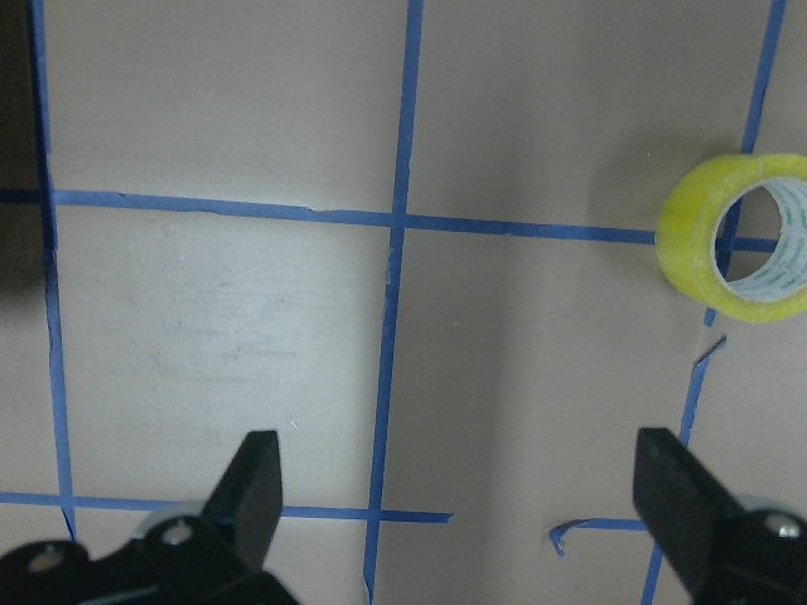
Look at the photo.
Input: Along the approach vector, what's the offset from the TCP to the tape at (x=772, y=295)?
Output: 24.5 cm.
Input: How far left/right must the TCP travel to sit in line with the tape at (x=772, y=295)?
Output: Right: 22.4 cm.
